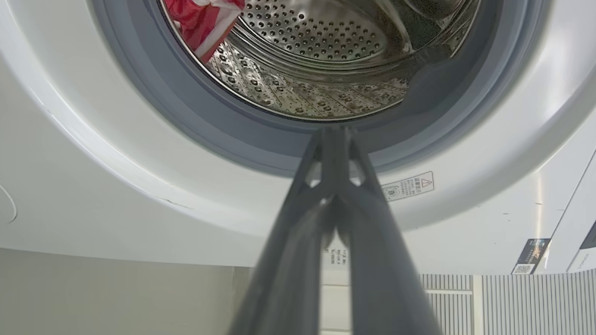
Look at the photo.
The spot at pixel (88, 135) is how far from the camera (centimetres)? Use a full sentence.
=> The camera sees the spot at pixel (88, 135) at a depth of 37.7 cm.
Determine the distance from the spot at pixel (531, 1) to the spot at pixel (246, 215). [centimetres] Use a full sentence.
=> The segment joining the spot at pixel (531, 1) and the spot at pixel (246, 215) has a length of 34.3 cm.
Which lies at the greater depth: the spot at pixel (527, 9) or the spot at pixel (116, 94)? Use a full sentence.
=> When the spot at pixel (527, 9) and the spot at pixel (116, 94) are compared by camera distance, the farther is the spot at pixel (116, 94).
Range to the spot at pixel (531, 1) (centimetres)? Use a full sentence.
=> Measured from the camera, the spot at pixel (531, 1) is 24.5 cm away.
distance from the spot at pixel (525, 54) to the spot at pixel (116, 94) (centimetres)? Use a full sentence.
=> Taking depth into account, the spot at pixel (525, 54) and the spot at pixel (116, 94) are 35.8 cm apart.
What's the depth to the spot at pixel (246, 215) (centimetres)? Use a full sentence.
=> The camera is separated from the spot at pixel (246, 215) by 43.2 cm.
